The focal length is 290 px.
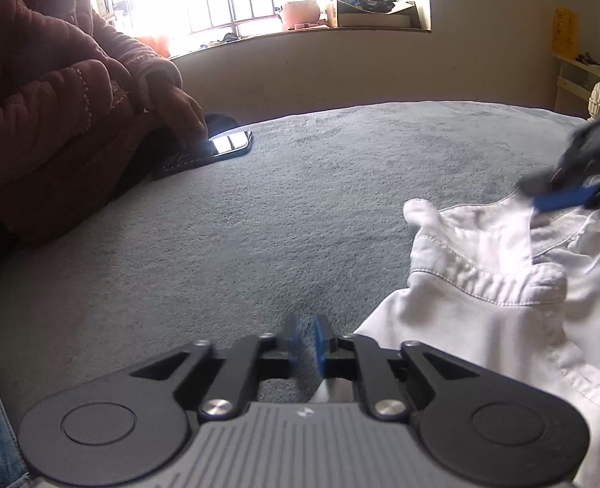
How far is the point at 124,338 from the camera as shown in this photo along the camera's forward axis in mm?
181

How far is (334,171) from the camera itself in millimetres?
298

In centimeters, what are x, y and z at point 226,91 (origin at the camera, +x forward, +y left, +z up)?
(102.1, 29.2, 61.0)

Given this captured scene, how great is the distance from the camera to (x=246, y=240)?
237 millimetres

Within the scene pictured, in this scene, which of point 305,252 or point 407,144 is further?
point 407,144

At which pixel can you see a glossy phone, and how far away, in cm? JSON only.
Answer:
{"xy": [220, 146], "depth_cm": 39.7}

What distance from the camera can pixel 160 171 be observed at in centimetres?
37.9

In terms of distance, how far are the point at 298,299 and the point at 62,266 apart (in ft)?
0.98

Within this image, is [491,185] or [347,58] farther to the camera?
[347,58]

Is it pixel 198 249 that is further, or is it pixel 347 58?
pixel 347 58

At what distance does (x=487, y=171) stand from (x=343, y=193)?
17.3cm

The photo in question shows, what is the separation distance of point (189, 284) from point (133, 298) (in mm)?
54

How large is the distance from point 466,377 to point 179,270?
0.702 feet

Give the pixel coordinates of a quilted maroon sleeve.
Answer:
[67,84]

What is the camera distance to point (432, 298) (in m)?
0.15

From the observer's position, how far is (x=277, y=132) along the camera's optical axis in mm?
411

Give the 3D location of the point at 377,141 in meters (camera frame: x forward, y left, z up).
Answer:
(0.344, -0.097, 0.130)

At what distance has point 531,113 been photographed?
0.43 meters

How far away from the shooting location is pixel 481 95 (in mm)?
999
